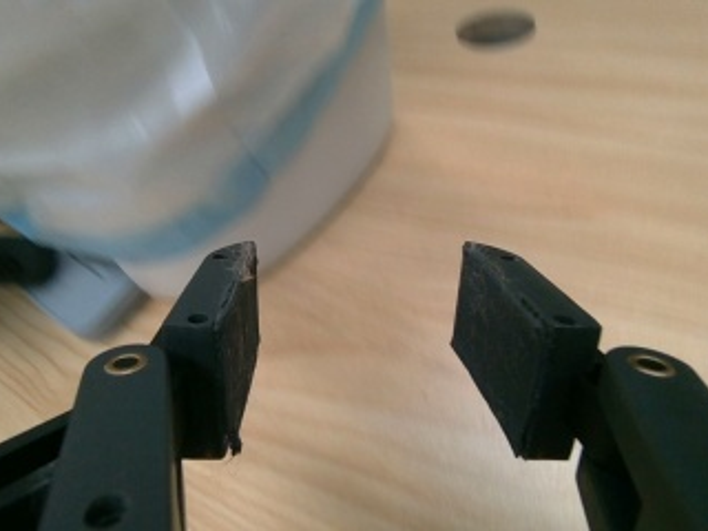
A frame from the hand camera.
> Is the surface at 167,151 more remote from the camera than the surface at 235,275? Reply YES or NO.
YES
> Find the depth of the surface at 60,184. In centimetres, please. Roughly is fine.
14 centimeters
> Which one's further back, the surface at 649,479 or the surface at 552,405?
the surface at 552,405
> Is the surface at 313,98 nearer to the camera than the surface at 704,32, or the other way round?
the surface at 313,98
> Let me check the distance from the surface at 552,405 to the surface at 167,151. In centimetres, please. Roughly is fine.
12 centimeters
> I want to know how far the surface at 235,275 is from the surface at 313,98. In centimetres, please. Roughly is fine.
11 centimeters
